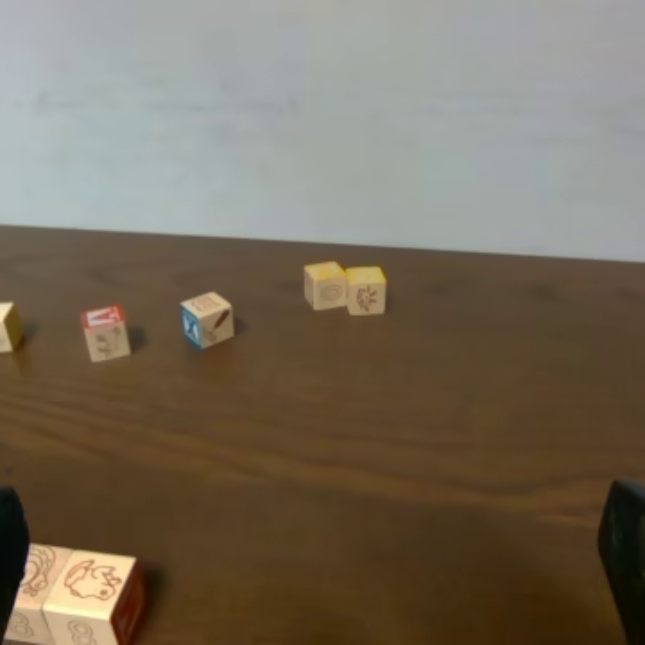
[request] Say whether the red-faced cube at 106,332 is less than 54 centimetres from the pincer tips. (yes/no)
Don't guess: give "absent" if it isn't shown.
[reply] Yes.
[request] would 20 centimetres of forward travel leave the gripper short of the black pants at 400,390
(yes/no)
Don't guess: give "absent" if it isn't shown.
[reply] absent
[request] How far ahead along the tool axis is the blue-faced cube from the TCP in centimetres? Use a full sentence. Don't guess: give "absent" if it isn't shown.
[reply] Ignoring sideways offset, the blue-faced cube is ahead of the fingertips along the approach axis by 32.1 centimetres.
